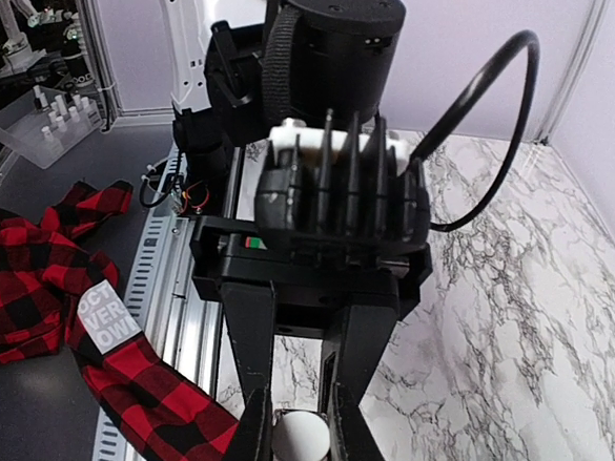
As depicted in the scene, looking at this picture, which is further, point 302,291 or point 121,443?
point 121,443

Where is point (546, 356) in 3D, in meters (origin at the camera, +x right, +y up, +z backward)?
(0.320, -0.170, -0.395)

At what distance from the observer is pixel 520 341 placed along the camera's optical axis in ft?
1.344

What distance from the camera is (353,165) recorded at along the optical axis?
6.5 centimetres

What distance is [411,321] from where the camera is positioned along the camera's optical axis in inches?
16.80

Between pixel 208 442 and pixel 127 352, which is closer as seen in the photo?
pixel 208 442

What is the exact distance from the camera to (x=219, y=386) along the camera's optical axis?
359mm

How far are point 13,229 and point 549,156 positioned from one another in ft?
3.314

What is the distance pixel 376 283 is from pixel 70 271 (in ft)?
1.287

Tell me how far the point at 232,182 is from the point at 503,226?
1.473 ft

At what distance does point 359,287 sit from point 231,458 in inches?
3.17

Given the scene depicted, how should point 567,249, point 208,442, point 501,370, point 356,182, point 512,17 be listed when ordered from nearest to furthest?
point 356,182 → point 208,442 → point 501,370 → point 567,249 → point 512,17

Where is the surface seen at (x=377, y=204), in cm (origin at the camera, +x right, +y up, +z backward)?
(1.3, 0.5, -6.4)

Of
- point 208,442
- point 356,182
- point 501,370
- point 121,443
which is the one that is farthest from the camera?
point 501,370

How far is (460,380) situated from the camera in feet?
1.239

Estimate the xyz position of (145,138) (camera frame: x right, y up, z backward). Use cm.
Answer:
(-31.3, 17.8, -63.9)

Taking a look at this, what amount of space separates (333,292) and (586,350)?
19.66 inches

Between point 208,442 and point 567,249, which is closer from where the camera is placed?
point 208,442

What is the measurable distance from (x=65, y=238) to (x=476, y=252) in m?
0.580

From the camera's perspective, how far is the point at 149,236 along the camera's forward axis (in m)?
0.487

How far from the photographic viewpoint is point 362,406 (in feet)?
1.170

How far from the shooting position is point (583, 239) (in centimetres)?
53.6

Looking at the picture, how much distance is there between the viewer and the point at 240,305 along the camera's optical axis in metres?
0.124
